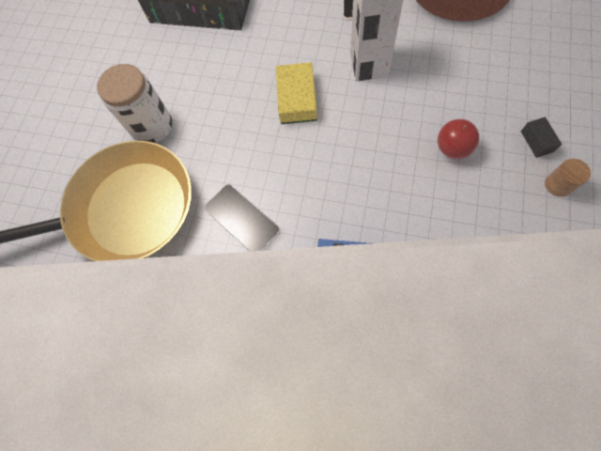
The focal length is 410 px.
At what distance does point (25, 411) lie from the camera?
0.213 metres

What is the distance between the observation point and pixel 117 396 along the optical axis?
0.695 feet

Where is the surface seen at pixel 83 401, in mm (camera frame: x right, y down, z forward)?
(-113, 92, 212)

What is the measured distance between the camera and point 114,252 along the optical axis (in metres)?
0.744

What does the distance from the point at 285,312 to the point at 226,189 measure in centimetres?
57.2

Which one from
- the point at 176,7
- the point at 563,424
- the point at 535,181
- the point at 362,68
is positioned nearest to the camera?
the point at 563,424

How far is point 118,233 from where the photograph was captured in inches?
29.74

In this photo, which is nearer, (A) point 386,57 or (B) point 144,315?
(B) point 144,315

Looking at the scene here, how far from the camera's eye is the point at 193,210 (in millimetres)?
764

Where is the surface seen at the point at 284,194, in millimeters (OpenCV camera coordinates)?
(-31, -59, 762)

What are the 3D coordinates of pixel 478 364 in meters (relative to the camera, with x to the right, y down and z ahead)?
(0.089, 0.070, 0.205)

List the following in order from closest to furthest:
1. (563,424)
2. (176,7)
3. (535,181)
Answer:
(563,424) → (535,181) → (176,7)

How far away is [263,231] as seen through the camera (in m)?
0.732

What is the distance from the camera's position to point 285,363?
0.694 feet

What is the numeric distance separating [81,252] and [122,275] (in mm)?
546

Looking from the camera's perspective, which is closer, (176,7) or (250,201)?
(250,201)

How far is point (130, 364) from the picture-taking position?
0.217m

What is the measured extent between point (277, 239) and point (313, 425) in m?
0.540

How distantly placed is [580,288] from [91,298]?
265 mm

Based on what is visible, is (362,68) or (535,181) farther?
(362,68)

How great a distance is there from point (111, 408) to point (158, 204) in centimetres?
60.0

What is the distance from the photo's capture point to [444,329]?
8.32 inches

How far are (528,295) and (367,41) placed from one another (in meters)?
0.636
